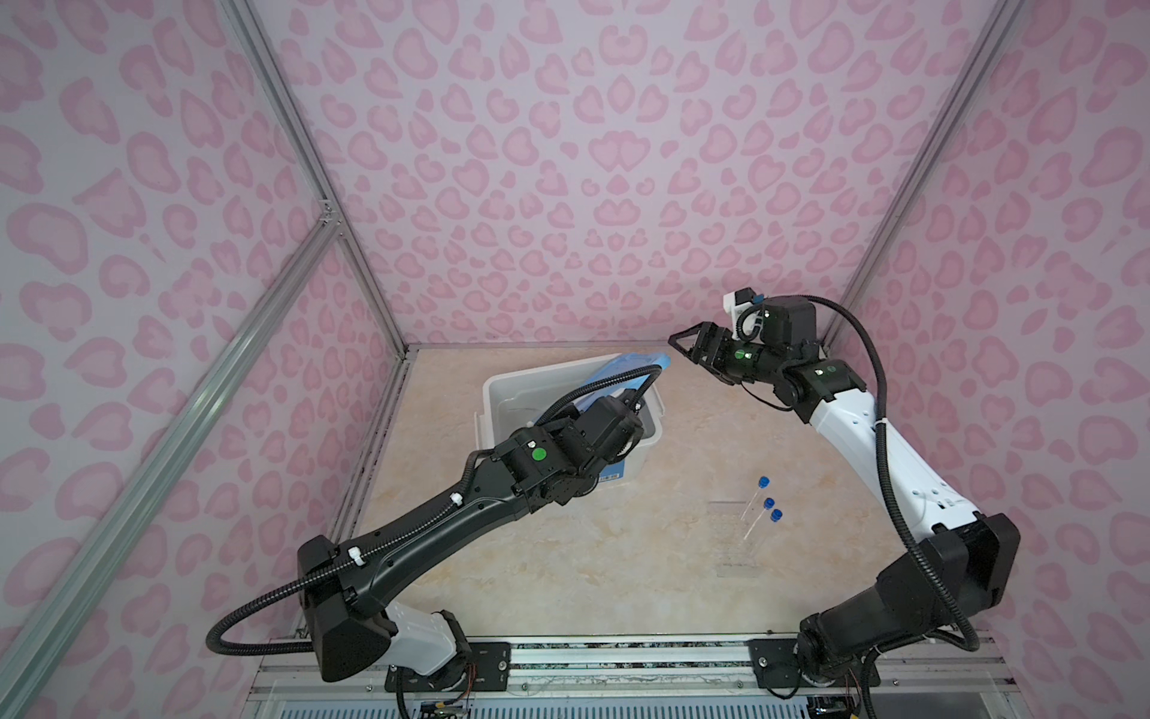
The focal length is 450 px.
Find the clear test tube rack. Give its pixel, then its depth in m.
(746, 561), 0.858 m
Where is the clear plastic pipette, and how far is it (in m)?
(571, 515), 0.923 m
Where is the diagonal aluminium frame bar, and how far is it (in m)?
(266, 311), 0.737 m
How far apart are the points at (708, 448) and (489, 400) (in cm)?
50.3
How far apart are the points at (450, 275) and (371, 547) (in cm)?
80.9
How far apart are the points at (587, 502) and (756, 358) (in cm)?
47.6
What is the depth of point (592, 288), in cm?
112.9
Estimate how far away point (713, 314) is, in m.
1.201
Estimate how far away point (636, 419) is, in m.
0.543
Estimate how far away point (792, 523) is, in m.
0.914
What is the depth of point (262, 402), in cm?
77.6
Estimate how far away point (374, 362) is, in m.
1.155
